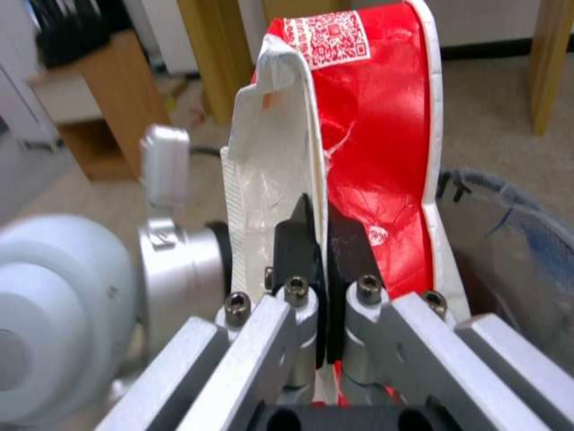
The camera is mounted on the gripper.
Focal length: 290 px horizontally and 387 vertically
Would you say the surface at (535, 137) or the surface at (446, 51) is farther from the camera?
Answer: surface at (446, 51)
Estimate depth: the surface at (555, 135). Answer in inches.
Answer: 34.6
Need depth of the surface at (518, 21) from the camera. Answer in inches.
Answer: 43.6
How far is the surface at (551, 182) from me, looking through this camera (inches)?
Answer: 30.8
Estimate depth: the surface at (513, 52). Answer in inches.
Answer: 45.7
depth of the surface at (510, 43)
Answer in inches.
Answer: 45.4
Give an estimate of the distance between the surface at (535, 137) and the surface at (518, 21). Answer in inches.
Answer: 17.6
